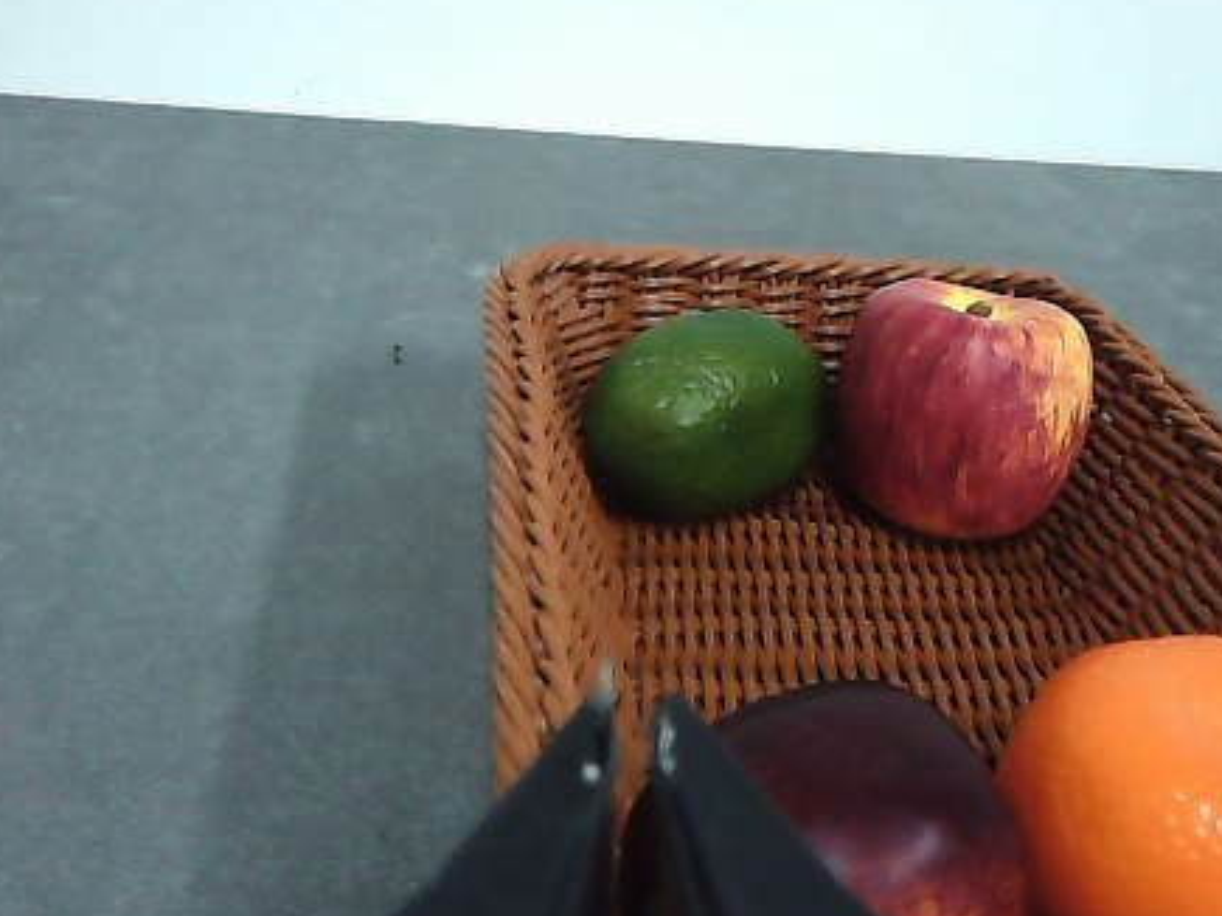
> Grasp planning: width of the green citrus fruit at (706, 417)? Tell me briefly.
The green citrus fruit at (706, 417): about 3 inches.
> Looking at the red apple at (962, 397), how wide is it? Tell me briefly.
Around 3 inches, I'd say.
